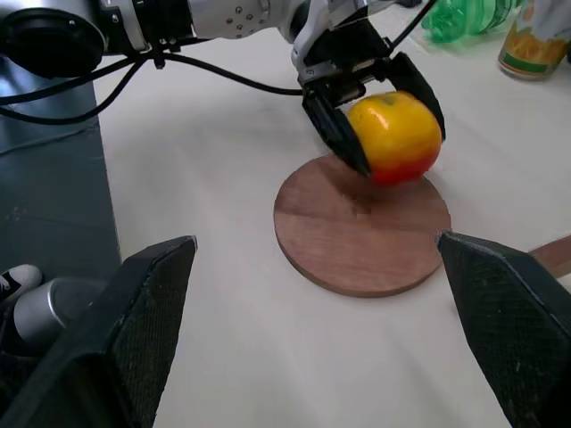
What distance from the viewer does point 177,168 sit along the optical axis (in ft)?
1.104

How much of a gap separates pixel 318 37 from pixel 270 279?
0.180 metres

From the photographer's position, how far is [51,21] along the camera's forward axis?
22.3 cm

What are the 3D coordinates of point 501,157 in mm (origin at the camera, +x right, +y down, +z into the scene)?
(210, -54, 332)

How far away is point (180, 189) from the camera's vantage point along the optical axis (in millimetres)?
319

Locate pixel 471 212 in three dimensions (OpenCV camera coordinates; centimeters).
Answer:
(15.9, -0.1, 29.3)

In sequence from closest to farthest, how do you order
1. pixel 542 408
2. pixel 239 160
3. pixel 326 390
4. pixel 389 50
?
pixel 542 408 → pixel 326 390 → pixel 389 50 → pixel 239 160

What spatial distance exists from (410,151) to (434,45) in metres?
0.324

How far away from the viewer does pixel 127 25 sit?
26.4 cm

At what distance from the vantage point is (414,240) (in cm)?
26.5

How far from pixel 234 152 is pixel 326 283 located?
0.168m

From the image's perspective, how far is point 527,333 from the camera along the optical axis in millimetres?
65

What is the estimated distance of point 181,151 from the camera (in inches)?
13.87

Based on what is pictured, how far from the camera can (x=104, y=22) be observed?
0.257 m

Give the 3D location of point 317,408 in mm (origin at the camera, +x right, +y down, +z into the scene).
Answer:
(21, 116, 208)

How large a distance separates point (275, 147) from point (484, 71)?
11.48 inches

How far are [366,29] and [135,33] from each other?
0.579ft

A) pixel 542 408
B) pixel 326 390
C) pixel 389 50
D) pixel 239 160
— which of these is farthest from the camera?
pixel 239 160

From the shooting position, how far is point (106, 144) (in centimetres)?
36.4

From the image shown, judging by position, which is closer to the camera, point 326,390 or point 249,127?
point 326,390

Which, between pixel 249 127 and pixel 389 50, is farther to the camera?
pixel 249 127

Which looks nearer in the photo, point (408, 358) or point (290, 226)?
point (408, 358)
